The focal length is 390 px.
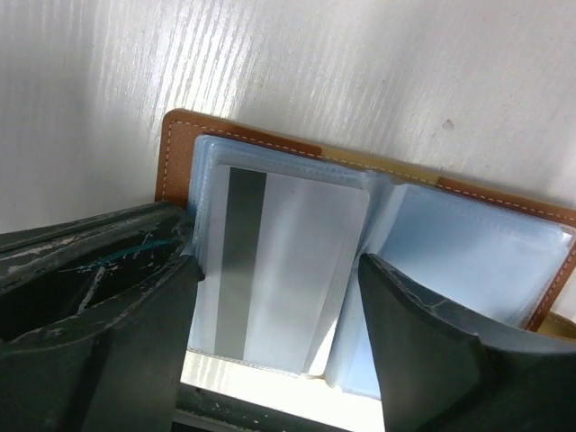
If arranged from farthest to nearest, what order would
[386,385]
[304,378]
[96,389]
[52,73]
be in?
[304,378]
[52,73]
[386,385]
[96,389]

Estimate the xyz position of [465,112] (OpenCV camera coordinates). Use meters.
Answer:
(0.061, -0.036, 0.134)

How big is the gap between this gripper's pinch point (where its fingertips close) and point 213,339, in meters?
0.053

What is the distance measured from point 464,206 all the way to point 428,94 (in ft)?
0.139

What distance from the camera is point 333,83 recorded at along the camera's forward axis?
0.132m

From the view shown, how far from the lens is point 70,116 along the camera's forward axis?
0.460ft

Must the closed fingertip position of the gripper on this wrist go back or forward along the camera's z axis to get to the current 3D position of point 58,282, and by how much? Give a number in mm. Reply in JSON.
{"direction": "back", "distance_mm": 46}

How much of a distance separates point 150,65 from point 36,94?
4.5 cm

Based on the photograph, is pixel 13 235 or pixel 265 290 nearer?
pixel 13 235

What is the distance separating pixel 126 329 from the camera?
81 millimetres

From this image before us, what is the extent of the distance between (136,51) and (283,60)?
51mm

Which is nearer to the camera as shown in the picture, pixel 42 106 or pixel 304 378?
pixel 42 106

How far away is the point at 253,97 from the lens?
13.5cm

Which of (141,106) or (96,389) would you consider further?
(141,106)

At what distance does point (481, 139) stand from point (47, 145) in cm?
15.9

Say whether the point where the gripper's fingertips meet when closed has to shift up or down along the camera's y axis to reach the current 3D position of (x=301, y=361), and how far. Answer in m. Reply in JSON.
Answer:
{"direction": "down", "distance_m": 0.048}

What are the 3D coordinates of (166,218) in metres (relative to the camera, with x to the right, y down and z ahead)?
(-0.043, 0.001, 0.137)

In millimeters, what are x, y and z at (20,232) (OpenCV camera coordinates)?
(-82, 5, 117)

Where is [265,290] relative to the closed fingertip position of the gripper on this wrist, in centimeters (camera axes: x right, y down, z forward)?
(-0.5, 1.3, 1.0)

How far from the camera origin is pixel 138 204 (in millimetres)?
152

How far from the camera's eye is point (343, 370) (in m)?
0.177

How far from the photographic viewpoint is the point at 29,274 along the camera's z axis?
9.7 cm

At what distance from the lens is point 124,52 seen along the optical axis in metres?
0.132

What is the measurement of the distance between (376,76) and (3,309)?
0.126 meters

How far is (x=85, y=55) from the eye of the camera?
13.2 cm

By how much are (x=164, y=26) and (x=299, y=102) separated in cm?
5.1

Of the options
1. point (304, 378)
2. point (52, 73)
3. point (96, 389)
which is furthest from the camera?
point (304, 378)
